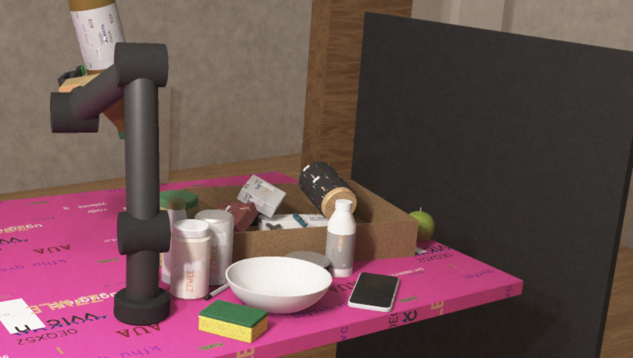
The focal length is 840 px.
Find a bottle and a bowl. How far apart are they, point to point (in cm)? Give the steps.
Bottle: at (341, 239), depth ≈ 151.3 cm
Bowl: at (278, 283), depth ≈ 144.9 cm
Difference in the image plane ≈ 13.2 cm
Depth difference = 151.3 - 144.9 = 6.4 cm
Straight-line distance = sqrt(difference in the image plane^2 + depth difference^2) = sqrt(13.2^2 + 6.4^2) = 14.7 cm
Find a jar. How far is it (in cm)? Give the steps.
Location: (189, 259)
Edge pixels: (189, 300), (191, 219)
Size in the image = sqrt((191 - 189)^2 + (300 - 219)^2) = 81 px
Real size ≈ 13.2 cm
Distance = focal length * real size / size in the image = 840 * 13.2 / 81 = 136.9 cm
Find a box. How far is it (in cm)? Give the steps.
Location: (262, 195)
Edge pixels: (244, 186), (279, 206)
Size in the image = sqrt((279 - 244)^2 + (206 - 186)^2) = 40 px
Real size ≈ 7.9 cm
Distance = focal length * real size / size in the image = 840 * 7.9 / 40 = 165.9 cm
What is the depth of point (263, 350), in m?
1.252
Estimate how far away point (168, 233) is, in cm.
126.2
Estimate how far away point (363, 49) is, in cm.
230.8
